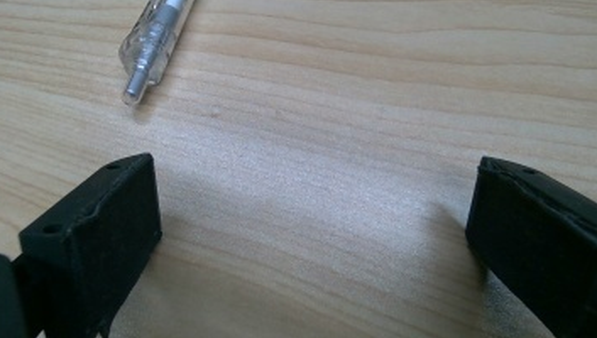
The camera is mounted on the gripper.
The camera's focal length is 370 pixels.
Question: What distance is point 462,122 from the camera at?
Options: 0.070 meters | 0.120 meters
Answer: 0.120 meters

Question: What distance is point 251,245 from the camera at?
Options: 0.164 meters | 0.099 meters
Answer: 0.099 meters

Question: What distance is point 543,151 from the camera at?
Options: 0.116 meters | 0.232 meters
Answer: 0.116 meters

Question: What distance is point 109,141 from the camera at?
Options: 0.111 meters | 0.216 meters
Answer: 0.111 meters

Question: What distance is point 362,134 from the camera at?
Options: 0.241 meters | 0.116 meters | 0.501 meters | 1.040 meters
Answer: 0.116 meters

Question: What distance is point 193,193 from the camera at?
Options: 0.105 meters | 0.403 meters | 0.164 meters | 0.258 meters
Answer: 0.105 meters

